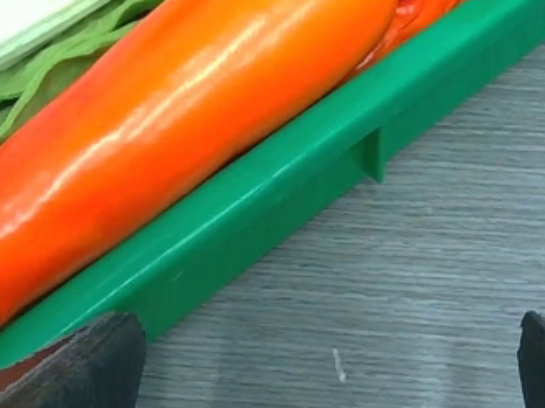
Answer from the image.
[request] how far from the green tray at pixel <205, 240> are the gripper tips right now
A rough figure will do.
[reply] 0.04 m
